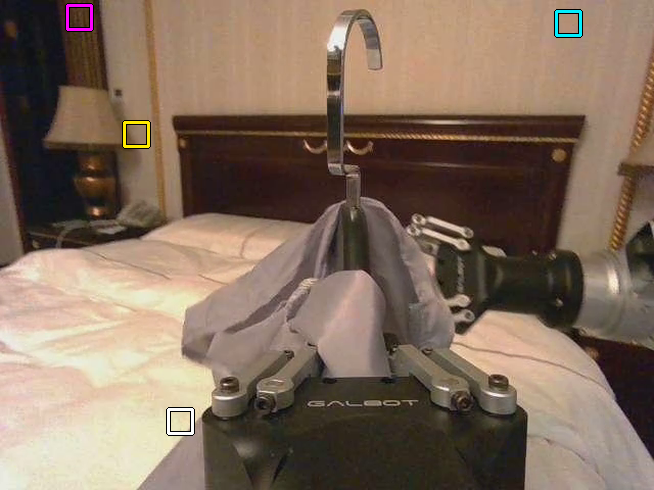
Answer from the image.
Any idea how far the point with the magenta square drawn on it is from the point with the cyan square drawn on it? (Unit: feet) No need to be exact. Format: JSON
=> {"result_ft": 9}
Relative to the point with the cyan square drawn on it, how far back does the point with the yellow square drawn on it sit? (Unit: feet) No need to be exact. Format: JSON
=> {"result_ft": 3}
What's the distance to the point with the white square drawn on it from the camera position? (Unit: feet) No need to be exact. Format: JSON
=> {"result_ft": 2}
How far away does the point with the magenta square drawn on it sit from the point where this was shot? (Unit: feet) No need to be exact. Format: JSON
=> {"result_ft": 8}
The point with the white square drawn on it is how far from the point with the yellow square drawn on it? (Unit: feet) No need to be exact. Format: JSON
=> {"result_ft": 7}
